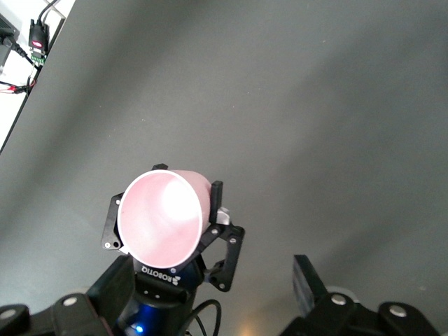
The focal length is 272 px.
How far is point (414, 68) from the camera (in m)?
0.476
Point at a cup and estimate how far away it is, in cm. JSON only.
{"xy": [161, 217], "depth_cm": 25.5}
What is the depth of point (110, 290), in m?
0.124
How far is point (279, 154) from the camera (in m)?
0.590
